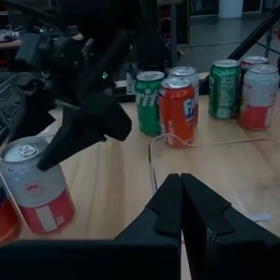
The silver-white can at pixel (37, 185) — how long is it? (in centimetres) Tell me briefly. Around 12.9 centimetres long.
Find the distance between the silver-white can at pixel (37, 185) and the camera. (in centimetres) Tell me briefly. The silver-white can at pixel (37, 185) sits about 29.2 centimetres away.
